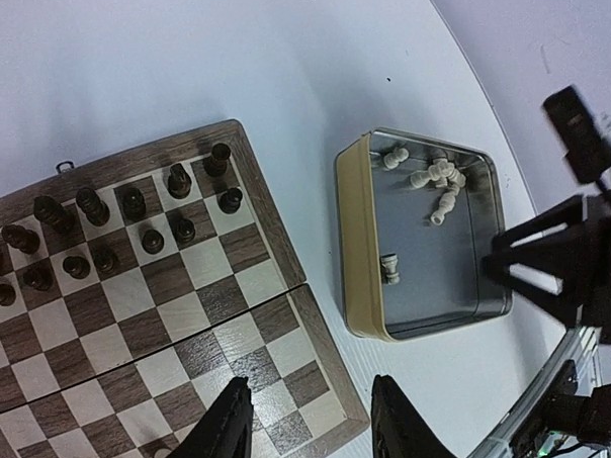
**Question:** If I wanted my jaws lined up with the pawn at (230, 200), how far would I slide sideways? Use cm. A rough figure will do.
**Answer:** Close to 6 centimeters left.

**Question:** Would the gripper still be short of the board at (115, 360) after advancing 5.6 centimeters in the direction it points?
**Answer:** yes

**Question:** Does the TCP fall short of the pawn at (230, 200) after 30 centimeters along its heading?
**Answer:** no

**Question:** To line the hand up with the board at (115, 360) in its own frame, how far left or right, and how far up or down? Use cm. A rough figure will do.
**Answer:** You'd move 13 centimeters left and 8 centimeters down.

